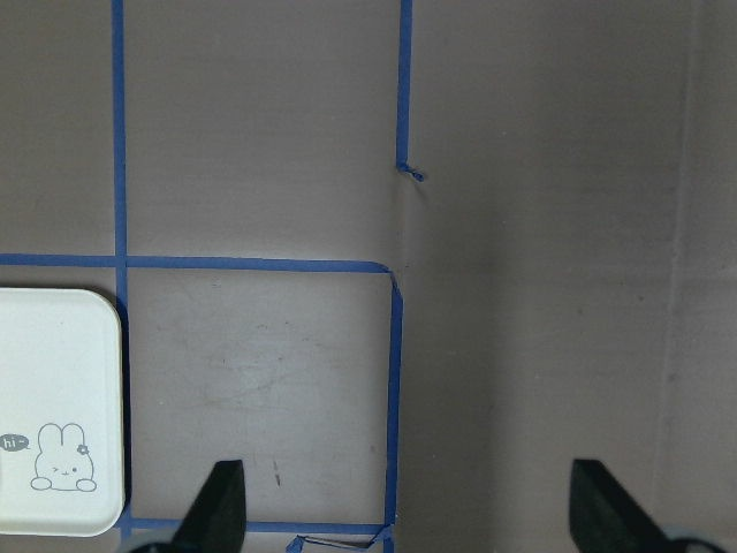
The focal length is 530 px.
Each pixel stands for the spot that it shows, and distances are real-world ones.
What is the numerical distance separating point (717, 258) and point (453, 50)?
291mm

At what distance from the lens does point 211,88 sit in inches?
17.70

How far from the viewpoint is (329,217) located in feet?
1.510

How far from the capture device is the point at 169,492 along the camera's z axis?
48.4cm

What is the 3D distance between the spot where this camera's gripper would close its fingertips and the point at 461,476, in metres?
0.351

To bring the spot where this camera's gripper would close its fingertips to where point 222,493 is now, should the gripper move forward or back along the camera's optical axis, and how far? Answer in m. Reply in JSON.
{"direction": "back", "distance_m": 0.035}

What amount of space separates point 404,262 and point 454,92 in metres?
0.149

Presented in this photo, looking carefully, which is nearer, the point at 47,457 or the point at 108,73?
the point at 108,73

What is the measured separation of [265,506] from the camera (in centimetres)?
48.5

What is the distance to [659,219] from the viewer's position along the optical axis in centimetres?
46.0

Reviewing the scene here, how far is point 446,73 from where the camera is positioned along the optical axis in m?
0.448

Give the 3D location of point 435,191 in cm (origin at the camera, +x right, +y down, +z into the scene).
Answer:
(5.5, -7.5, 45.8)

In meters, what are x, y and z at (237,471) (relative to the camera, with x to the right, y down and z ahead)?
(-0.035, 0.050, 0.138)

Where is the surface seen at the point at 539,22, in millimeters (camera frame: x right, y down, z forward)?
(140, -214, 444)

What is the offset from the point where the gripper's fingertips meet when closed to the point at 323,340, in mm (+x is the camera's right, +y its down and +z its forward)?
(-55, -3, 311)

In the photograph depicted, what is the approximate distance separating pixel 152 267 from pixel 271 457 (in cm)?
19.9

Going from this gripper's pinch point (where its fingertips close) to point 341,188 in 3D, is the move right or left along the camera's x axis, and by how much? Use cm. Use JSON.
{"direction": "left", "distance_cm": 3.8}

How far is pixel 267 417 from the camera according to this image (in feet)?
1.567

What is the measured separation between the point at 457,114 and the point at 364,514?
0.364m

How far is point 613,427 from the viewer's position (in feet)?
1.569

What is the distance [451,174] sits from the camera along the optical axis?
0.456m

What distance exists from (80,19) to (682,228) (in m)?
0.541

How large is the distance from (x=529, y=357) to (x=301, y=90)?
0.303m
